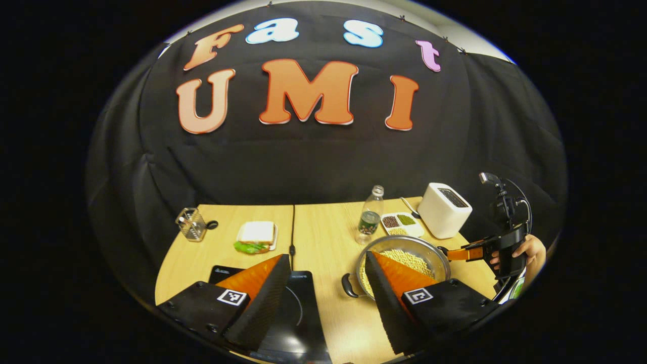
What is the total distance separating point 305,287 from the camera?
1.013 feet

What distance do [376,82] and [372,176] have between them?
0.450 m

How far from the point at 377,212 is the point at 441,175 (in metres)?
0.674

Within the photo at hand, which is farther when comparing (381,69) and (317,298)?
(381,69)

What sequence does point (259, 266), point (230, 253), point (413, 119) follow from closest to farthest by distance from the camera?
point (259, 266)
point (230, 253)
point (413, 119)

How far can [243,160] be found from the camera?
57.1 cm

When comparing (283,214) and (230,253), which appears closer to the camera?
(230,253)

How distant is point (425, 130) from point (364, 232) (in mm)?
582

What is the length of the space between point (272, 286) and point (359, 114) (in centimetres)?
60.3

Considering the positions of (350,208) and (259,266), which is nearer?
(259,266)

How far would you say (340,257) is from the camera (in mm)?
428

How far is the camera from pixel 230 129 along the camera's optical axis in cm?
49.1

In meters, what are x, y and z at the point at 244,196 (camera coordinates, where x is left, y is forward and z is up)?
(0.357, 0.667, -0.070)

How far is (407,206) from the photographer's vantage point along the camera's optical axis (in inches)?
26.50

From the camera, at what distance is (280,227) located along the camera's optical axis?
1.759 ft

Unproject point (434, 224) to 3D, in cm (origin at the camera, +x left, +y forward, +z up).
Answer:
(-41.8, 48.9, -17.8)

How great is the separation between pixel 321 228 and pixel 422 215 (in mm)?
426

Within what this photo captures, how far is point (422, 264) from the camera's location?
0.353 meters

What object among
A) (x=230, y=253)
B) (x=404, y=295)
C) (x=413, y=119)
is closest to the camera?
(x=404, y=295)

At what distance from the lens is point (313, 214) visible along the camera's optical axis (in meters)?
0.609

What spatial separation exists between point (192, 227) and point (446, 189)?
3.270 feet

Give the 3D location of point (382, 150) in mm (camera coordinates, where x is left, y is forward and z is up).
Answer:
(-245, 635, 154)

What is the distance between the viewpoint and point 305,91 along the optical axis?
1.511 ft
